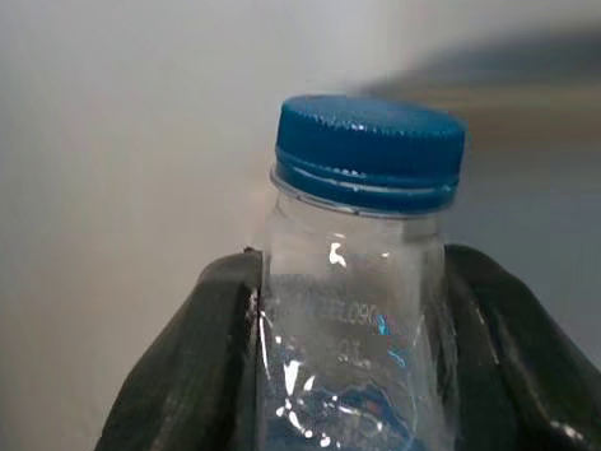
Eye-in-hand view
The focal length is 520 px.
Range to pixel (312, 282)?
Its depth is about 0.081 m.
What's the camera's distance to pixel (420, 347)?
About 0.081 m.
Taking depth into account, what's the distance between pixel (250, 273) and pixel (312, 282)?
Straight line: 0.010 m.
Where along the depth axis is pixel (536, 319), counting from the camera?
Roughly 0.069 m.
